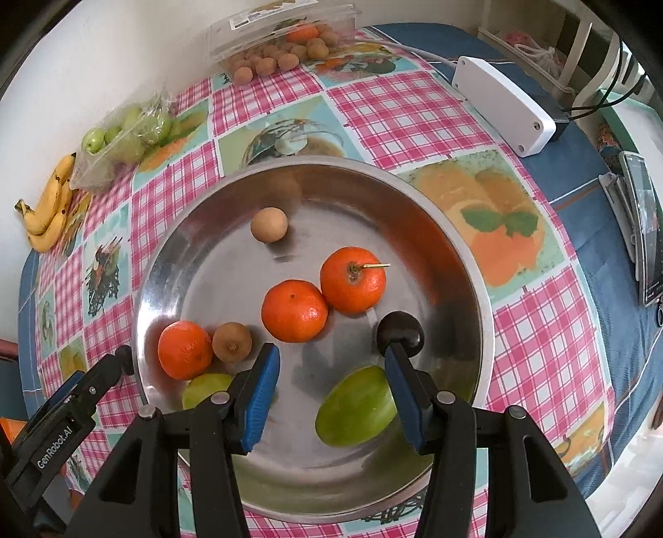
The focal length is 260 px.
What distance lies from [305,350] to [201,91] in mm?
386

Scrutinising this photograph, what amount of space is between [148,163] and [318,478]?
370 mm

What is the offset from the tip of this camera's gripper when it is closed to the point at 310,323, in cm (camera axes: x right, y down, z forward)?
(-1.1, -1.6, 0.6)

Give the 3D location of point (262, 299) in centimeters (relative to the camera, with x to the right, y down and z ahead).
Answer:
(-4.7, 1.0, 17.2)

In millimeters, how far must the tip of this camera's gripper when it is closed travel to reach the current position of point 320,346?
31

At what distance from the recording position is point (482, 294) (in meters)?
0.118

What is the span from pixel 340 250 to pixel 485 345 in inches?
3.76

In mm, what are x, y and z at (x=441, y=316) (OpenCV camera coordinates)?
(67, 20, 143)

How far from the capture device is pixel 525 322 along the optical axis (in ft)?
0.456

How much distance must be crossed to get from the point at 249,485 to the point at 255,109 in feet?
1.097

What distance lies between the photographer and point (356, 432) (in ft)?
0.380

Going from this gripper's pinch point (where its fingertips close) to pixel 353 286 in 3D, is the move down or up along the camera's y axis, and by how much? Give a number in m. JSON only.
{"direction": "up", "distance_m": 0.036}

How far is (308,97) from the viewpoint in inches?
8.21

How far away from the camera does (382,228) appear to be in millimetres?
162

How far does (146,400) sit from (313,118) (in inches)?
10.82

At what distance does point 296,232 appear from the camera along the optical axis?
17.7 centimetres

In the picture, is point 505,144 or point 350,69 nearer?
point 505,144

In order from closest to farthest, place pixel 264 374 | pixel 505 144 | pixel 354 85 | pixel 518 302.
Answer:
pixel 264 374 < pixel 518 302 < pixel 505 144 < pixel 354 85

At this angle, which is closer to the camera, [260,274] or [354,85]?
[260,274]

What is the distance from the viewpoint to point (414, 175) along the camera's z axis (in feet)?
0.576

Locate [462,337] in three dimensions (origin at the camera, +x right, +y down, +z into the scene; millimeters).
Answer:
(75, 30, 127)

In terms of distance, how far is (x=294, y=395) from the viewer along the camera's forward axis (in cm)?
15.4

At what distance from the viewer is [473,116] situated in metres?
0.182

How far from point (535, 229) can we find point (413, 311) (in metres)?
0.127

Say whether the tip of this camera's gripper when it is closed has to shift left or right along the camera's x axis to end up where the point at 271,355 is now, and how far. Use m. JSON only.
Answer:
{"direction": "left", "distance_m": 0.027}

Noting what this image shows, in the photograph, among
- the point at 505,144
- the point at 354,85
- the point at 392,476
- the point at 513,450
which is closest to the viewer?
the point at 513,450

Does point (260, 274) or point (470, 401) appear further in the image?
point (260, 274)
